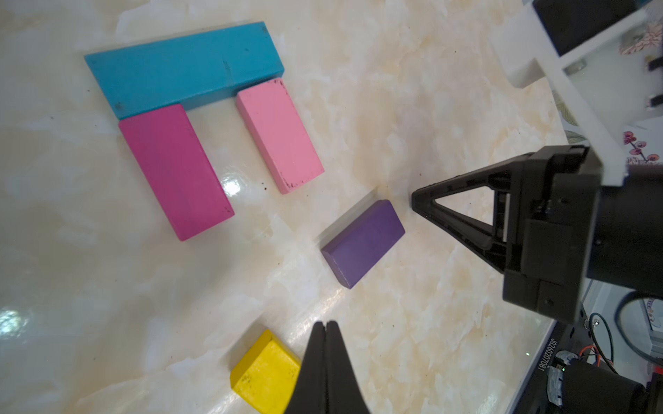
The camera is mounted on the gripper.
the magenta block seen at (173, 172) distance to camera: 115 millimeters.
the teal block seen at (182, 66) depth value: 119 millimeters.
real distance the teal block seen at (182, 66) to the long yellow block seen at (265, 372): 159 millimeters.
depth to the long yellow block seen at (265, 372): 131 millimeters.
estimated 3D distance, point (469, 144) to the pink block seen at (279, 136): 203 millimeters.
